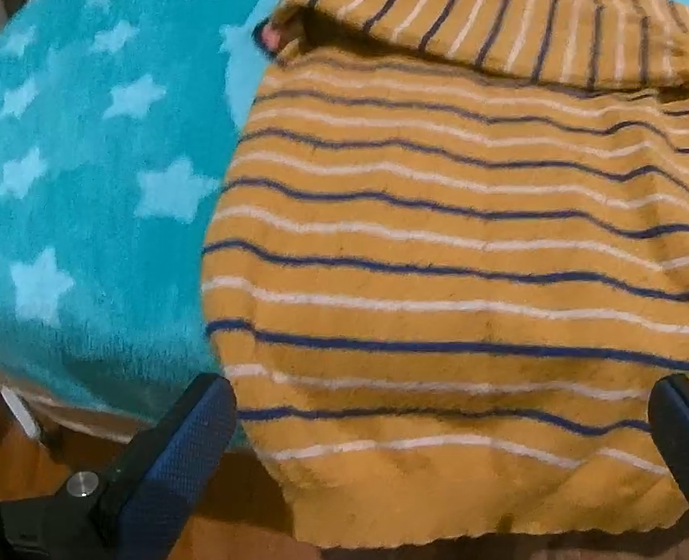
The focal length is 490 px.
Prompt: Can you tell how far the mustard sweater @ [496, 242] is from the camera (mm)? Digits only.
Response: 247

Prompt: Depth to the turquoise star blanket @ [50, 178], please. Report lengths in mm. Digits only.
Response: 315

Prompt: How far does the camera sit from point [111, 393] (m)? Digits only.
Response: 0.311

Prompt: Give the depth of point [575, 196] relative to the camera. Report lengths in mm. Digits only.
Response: 251

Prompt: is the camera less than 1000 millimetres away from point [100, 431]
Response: Yes.

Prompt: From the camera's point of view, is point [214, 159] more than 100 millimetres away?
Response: Yes.

